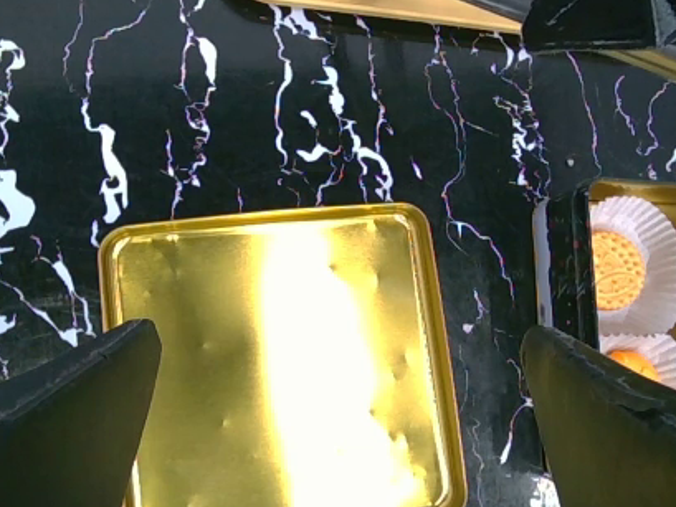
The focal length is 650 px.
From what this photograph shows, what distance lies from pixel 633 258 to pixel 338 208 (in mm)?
181

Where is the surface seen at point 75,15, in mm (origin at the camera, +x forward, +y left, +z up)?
(344, 140, 127)

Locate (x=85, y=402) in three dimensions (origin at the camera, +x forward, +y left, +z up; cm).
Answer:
(10.9, 4.3, -2.5)

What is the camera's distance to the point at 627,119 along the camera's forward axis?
41.4 centimetres

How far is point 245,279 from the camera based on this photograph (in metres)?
0.342

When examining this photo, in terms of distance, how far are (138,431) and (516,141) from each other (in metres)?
0.317

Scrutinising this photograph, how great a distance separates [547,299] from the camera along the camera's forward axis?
37.0cm

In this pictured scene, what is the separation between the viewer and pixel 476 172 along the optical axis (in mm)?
384

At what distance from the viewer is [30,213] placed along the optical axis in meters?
0.325

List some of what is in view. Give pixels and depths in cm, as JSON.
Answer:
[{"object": "gold lid", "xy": [281, 387], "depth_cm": 33.9}]

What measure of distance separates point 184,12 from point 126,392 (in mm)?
283

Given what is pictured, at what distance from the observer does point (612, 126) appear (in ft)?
1.347

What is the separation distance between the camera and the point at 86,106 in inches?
13.35

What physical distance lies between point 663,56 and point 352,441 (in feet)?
0.767

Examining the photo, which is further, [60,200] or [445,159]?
[445,159]

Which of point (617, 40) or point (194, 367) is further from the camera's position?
point (194, 367)

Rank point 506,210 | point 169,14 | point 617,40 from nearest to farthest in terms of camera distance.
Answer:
point 617,40, point 169,14, point 506,210

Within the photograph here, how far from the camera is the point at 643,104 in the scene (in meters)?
0.419
